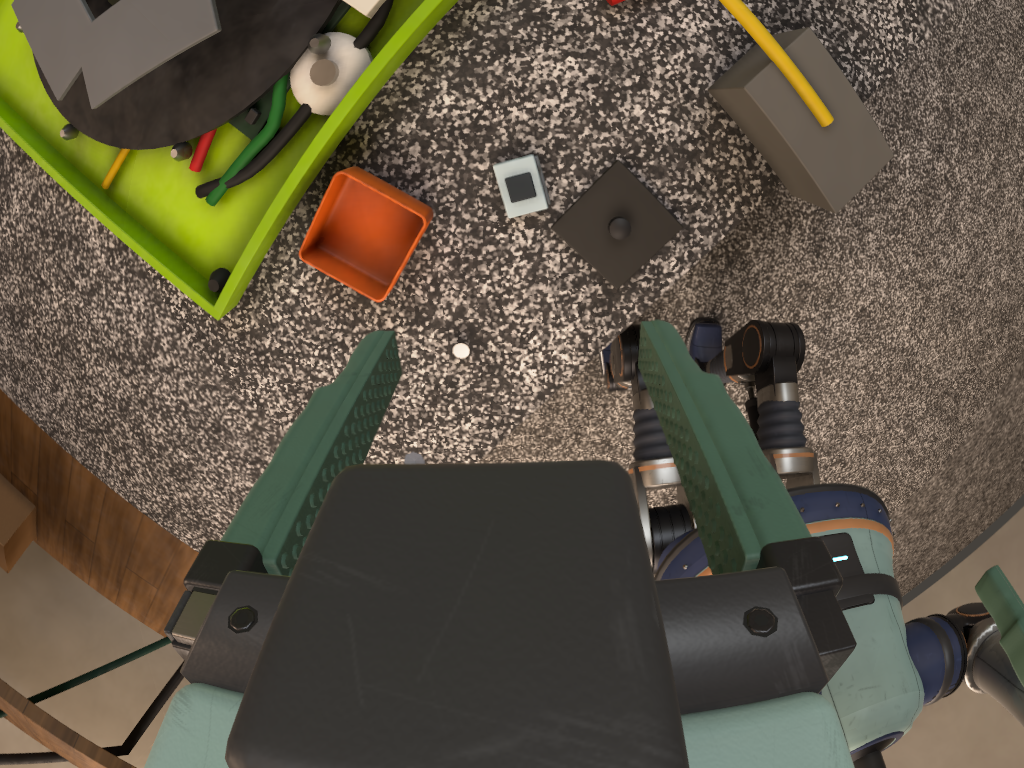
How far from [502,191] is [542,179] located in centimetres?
4.4

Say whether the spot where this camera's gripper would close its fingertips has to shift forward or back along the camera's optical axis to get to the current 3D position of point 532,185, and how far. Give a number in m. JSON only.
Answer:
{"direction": "forward", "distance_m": 0.329}

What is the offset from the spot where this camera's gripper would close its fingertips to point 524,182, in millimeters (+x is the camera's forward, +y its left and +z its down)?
(328, -11, -195)

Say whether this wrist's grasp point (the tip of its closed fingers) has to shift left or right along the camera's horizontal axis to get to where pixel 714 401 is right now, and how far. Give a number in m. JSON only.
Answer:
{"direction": "right", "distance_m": 0.047}

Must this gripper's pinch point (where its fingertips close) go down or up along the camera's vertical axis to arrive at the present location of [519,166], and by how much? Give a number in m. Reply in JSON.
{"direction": "up", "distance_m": 0.212}

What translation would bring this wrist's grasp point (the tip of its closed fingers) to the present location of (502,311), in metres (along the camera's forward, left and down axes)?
(0.421, 0.013, -0.072)

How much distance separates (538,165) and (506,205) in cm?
5.5

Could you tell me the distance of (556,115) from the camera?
0.475 meters

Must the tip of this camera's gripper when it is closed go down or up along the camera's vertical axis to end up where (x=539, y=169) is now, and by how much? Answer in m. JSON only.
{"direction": "up", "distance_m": 0.213}

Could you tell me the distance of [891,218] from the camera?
1161mm

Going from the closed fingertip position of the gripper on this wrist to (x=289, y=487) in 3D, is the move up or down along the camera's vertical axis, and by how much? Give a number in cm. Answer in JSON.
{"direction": "down", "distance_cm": 3.3}

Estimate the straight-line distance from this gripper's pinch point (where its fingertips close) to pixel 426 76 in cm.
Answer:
42.8

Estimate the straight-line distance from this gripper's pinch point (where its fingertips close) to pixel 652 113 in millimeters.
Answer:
431

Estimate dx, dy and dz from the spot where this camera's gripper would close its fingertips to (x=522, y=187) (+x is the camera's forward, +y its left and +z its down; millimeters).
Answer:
(330, -9, -191)

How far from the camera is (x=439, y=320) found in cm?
59.7

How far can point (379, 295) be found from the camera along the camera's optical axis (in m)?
0.542

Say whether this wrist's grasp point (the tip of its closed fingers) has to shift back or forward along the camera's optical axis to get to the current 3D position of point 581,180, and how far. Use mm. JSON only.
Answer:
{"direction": "forward", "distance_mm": 342}

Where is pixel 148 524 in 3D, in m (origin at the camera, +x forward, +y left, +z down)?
(1.024, 0.918, 0.355)

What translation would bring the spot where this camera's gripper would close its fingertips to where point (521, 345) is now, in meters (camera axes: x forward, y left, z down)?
(0.443, -0.009, -0.034)

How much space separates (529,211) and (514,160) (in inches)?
2.25
